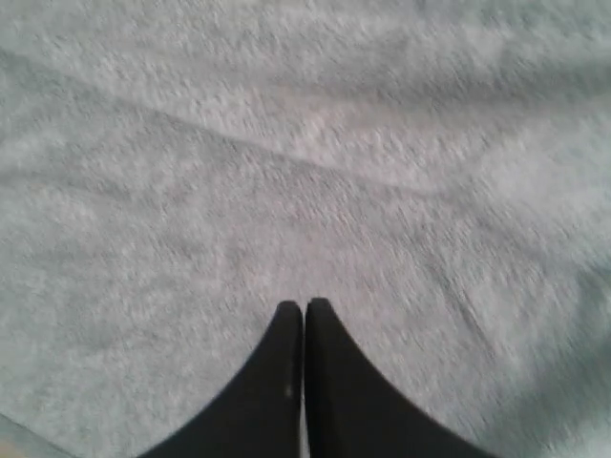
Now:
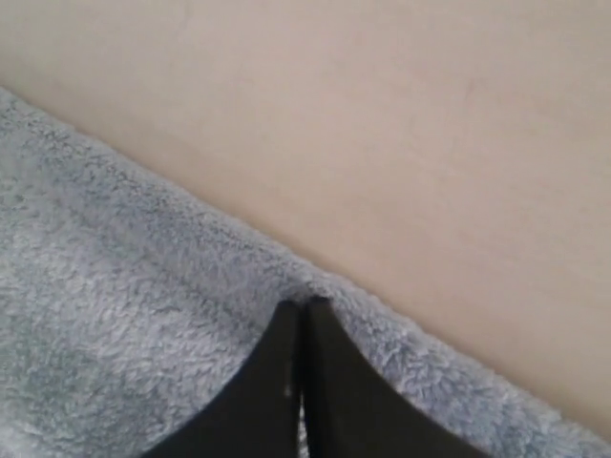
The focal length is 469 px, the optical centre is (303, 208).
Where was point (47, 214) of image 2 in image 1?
out of view
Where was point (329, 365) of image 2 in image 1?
on the gripper
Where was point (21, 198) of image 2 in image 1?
out of view
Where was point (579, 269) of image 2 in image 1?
out of view
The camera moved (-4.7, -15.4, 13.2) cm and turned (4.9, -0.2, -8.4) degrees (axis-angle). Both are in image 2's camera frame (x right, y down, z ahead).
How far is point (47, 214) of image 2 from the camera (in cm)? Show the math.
Same point in image 1: out of view, so can't triangulate
Depth by eye ≈ 13.9 cm
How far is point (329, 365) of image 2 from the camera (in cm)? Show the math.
Same point in image 1: it moves with the camera, so can't triangulate
Depth by eye ≈ 8.5 cm
